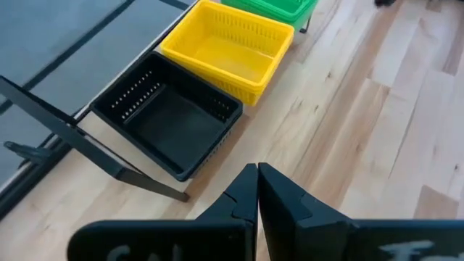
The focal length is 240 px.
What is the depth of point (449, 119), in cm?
37.8
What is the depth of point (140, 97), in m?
0.336
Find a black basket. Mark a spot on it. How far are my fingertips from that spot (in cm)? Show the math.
Where the fingertips would meet: pixel (255, 173), depth ≈ 11.0 cm
Black basket: pixel (171, 123), depth ≈ 34.1 cm
Forward = object depth - fingertip depth = 34.1 - 11.0 = 23.1 cm
Right of the fingertips ≈ -10.1 cm
Down from the fingertips ≈ -3.2 cm
Total distance = √(forward² + right² + down²) = √(23.1² + (-10.1)² + (-3.2)²) = 25.4 cm
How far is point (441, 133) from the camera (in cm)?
36.8
